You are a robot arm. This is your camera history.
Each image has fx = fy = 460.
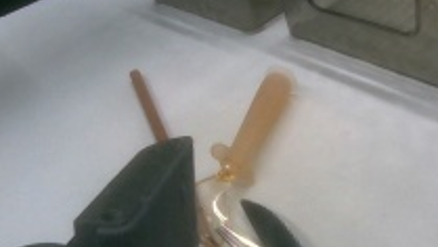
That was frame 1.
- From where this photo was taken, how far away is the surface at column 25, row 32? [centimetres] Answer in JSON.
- {"estimate_cm": 48.1}
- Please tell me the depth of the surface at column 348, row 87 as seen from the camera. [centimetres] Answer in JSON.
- {"estimate_cm": 27.2}
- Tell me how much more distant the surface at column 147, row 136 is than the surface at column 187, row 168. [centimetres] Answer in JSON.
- {"estimate_cm": 20.1}
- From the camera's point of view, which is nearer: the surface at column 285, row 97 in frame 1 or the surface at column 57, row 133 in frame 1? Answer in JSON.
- {"estimate": "surface at column 285, row 97 in frame 1"}
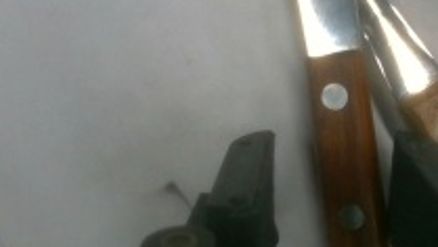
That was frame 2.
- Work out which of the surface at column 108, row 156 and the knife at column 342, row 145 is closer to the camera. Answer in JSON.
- {"estimate": "knife at column 342, row 145"}
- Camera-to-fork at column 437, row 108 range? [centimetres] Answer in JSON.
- {"estimate_cm": 9.7}
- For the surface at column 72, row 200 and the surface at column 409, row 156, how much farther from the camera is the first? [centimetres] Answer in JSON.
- {"estimate_cm": 4.4}
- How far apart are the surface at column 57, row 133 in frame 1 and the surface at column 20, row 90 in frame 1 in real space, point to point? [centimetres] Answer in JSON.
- {"estimate_cm": 8.4}
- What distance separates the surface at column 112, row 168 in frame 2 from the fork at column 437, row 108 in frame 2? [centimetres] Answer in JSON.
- {"estimate_cm": 8.1}
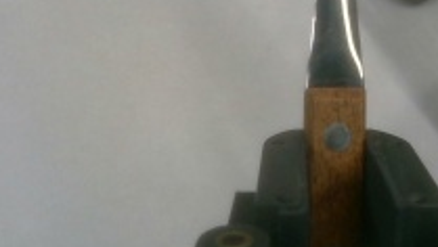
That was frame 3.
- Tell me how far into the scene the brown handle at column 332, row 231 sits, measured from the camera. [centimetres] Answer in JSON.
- {"estimate_cm": 8.5}
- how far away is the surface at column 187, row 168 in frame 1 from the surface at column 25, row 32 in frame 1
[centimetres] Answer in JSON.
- {"estimate_cm": 43.7}
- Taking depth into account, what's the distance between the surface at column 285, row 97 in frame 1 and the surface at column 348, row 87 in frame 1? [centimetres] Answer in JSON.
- {"estimate_cm": 3.9}
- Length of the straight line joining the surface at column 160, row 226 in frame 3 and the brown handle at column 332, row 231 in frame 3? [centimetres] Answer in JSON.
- {"estimate_cm": 12.4}
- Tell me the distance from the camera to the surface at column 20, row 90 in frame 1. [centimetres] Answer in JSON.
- {"estimate_cm": 39.0}
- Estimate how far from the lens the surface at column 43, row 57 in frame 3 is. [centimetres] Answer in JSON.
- {"estimate_cm": 24.1}
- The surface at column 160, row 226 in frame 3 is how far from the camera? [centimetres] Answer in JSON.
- {"estimate_cm": 19.9}
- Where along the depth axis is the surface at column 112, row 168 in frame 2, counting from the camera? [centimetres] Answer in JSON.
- {"estimate_cm": 12.1}
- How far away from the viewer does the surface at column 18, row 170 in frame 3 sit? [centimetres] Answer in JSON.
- {"estimate_cm": 22.2}
